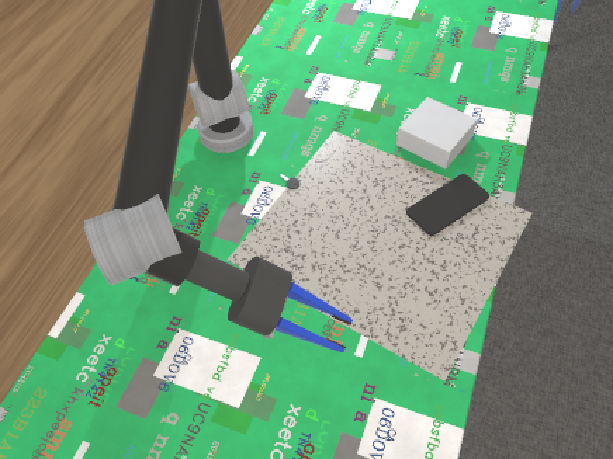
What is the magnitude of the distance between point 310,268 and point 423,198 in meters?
0.248

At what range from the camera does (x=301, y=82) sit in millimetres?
1223

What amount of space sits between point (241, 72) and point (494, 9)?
62.2 cm

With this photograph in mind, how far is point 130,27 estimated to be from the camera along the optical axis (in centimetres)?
103.0

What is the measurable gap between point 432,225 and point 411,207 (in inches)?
2.06

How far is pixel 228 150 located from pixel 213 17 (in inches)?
11.28

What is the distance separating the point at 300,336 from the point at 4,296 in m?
0.519

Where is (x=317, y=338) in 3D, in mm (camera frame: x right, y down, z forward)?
(14, 146, 743)

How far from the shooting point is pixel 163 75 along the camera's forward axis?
704 mm

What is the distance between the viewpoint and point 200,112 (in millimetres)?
1039

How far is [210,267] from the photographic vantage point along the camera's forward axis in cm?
68.2

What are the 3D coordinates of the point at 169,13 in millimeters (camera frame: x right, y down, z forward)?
(-181, -286, 733)

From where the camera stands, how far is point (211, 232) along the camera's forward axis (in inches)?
39.46

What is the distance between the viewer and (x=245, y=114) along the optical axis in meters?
1.123

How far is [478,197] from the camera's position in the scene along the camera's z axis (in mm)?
1009

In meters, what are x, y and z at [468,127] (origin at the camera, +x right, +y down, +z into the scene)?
(0.305, -0.193, 1.056)

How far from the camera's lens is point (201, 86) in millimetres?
1005
